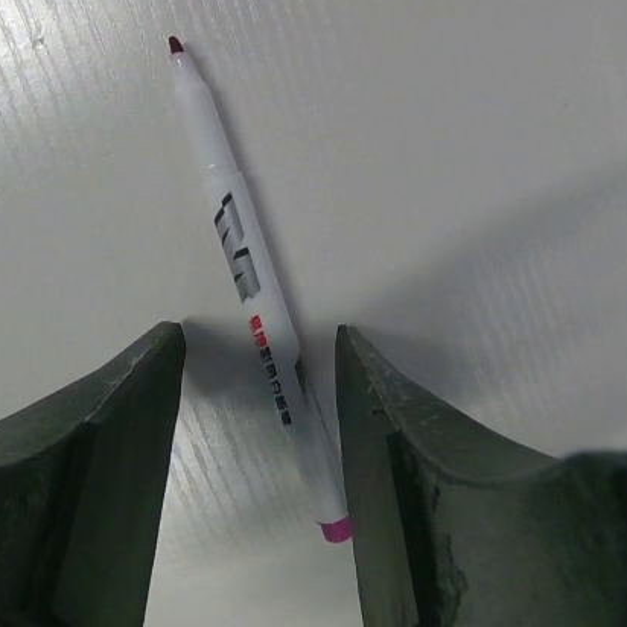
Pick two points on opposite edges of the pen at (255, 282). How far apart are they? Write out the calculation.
Real span: about 13.5 cm
Edge pixels: (174, 37), (342, 541)
Apparent span = sqrt((342 - 174)^2 + (541 - 37)^2) = 531 px
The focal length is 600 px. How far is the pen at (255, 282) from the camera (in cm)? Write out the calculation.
Distance from the camera = focal length * real span / apparent span = 600 * 13.5 / 531 = 15.3 cm
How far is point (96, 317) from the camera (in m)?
0.151
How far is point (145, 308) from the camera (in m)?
0.150
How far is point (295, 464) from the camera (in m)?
0.159
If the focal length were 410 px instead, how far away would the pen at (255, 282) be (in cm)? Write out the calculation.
Distance from the camera = focal length * real span / apparent span = 410 * 13.5 / 531 = 10.4 cm
